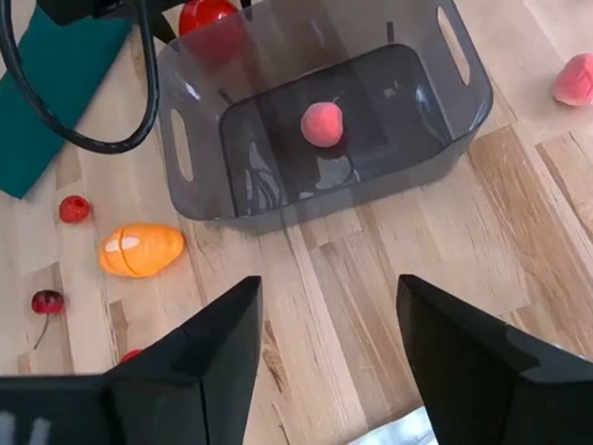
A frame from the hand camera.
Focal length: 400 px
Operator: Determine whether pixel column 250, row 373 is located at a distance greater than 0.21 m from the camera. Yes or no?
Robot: no
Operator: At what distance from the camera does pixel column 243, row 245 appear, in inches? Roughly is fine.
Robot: It's roughly 13 in from the lens.
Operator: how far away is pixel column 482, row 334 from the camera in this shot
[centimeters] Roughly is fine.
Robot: The camera is 7 cm from pixel column 482, row 334.
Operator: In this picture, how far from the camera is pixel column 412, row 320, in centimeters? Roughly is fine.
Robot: About 9 cm from the camera.
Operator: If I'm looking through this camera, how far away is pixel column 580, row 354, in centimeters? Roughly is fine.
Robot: Pixel column 580, row 354 sits about 24 cm away.
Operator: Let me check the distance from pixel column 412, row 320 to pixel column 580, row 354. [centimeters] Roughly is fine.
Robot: I'd say 22 cm.
